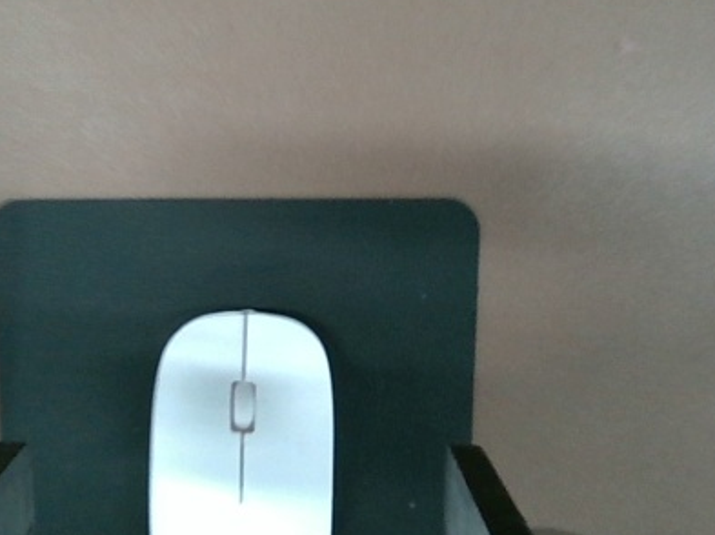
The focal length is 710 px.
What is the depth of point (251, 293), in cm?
23.6
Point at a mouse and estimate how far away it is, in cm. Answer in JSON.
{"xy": [242, 399], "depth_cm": 22.5}
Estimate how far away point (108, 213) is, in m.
0.232
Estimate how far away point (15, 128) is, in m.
0.229
